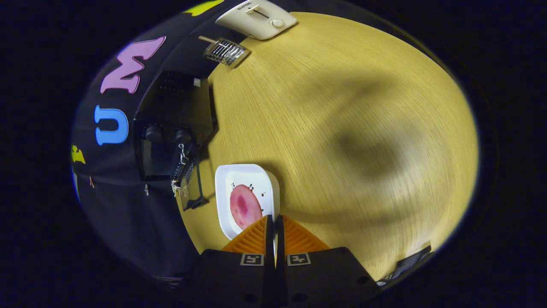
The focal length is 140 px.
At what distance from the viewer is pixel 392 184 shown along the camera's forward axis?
105 millimetres

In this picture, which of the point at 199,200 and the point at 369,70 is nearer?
the point at 369,70

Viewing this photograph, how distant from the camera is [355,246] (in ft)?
0.40

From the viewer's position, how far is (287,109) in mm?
183

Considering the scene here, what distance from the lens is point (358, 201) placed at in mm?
127

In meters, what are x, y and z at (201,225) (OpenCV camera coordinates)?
(-0.269, 0.268, 0.395)

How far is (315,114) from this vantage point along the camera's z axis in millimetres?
160

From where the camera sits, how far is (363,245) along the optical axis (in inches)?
4.50

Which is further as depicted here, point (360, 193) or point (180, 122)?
point (180, 122)

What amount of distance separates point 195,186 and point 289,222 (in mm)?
263

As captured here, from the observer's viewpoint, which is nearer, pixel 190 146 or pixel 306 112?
pixel 306 112

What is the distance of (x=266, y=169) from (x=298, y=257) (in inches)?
6.03

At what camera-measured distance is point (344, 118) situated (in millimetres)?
138

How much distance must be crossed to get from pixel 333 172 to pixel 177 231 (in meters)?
1.05

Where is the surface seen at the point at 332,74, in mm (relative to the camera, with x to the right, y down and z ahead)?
(72, -127, 140)

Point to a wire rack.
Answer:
[225, 51]

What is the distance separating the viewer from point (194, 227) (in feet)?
1.53

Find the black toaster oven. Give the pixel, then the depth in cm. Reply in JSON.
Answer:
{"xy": [171, 128], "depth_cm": 21.1}

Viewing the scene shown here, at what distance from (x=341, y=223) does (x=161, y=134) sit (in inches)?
13.52

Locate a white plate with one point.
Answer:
(265,175)
